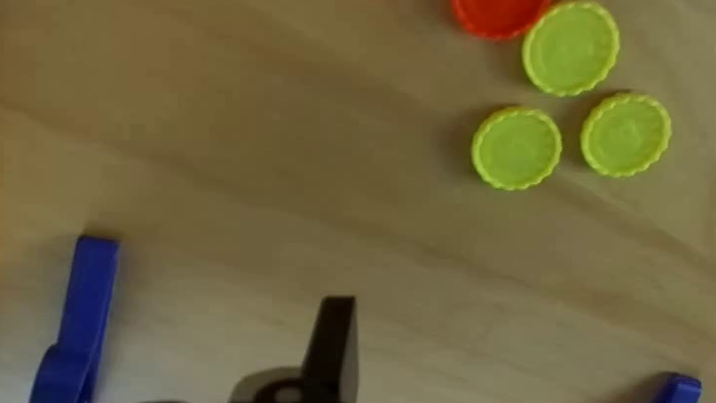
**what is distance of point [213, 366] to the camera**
Point [213, 366] sits about 32.0 centimetres away.

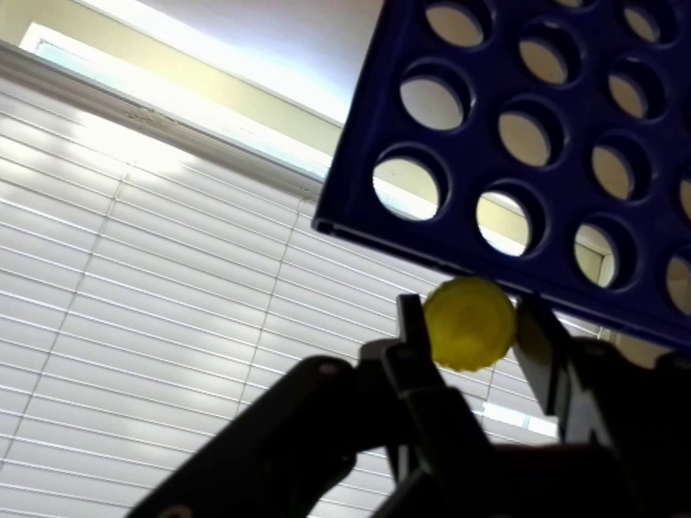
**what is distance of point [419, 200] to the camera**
Point [419, 200] sits about 73.2 centimetres away.

